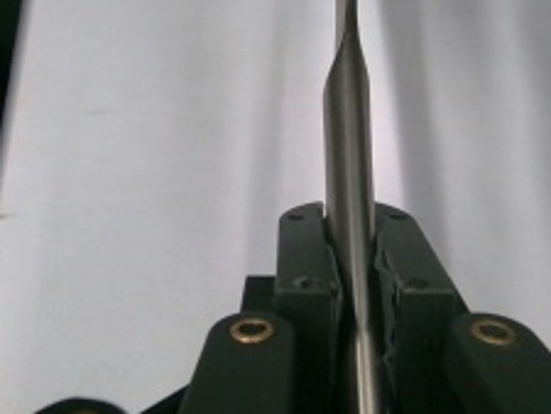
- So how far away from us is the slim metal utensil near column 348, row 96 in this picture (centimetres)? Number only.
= 10.6
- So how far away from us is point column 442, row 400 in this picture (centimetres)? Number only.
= 7.4
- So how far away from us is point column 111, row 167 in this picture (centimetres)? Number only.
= 16.8
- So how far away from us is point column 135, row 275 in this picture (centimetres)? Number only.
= 15.6
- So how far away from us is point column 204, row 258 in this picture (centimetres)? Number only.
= 15.5
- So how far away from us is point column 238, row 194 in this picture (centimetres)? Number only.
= 16.0
